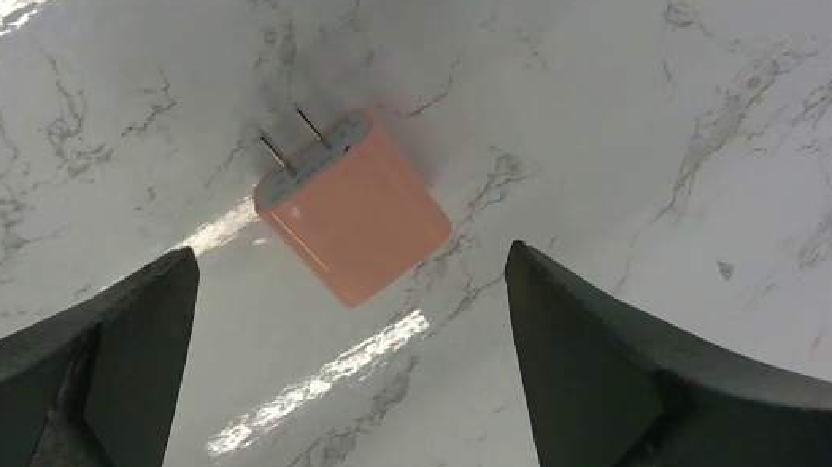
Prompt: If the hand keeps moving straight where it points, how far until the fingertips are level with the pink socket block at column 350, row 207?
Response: Roughly 0.024m ahead of the tips.

